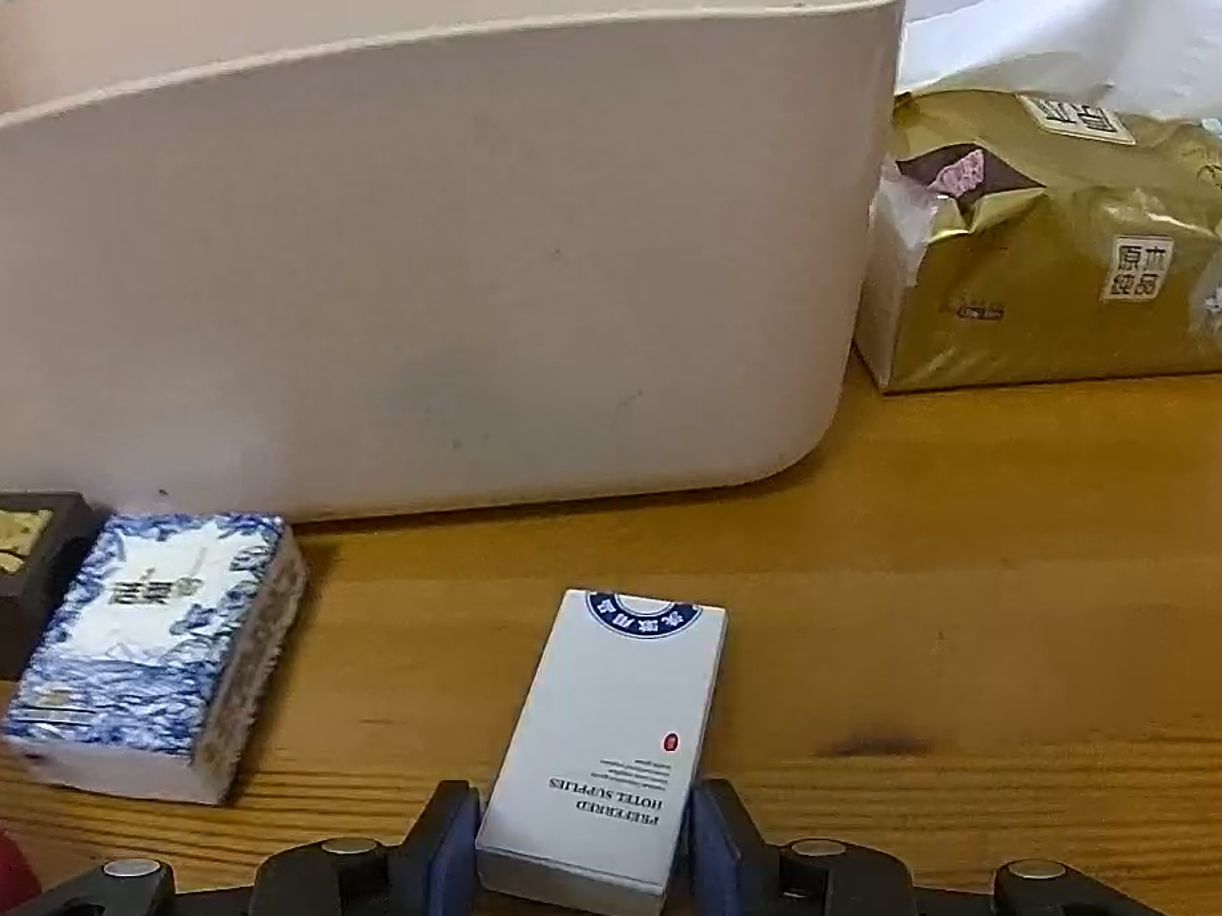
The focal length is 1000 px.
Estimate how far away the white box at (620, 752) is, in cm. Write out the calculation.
Actual span ≈ 2.8 cm
Opposite edges: (516, 727), (695, 771)
Span in the image = √((695 - 516)² + (771 - 727)²) = 184 px
Depth = focal length × actual span / span in the image = 1000 × 2.8 / 184 = 15.2 cm
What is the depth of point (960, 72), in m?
0.235
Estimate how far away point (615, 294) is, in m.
0.181
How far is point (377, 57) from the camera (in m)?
0.138
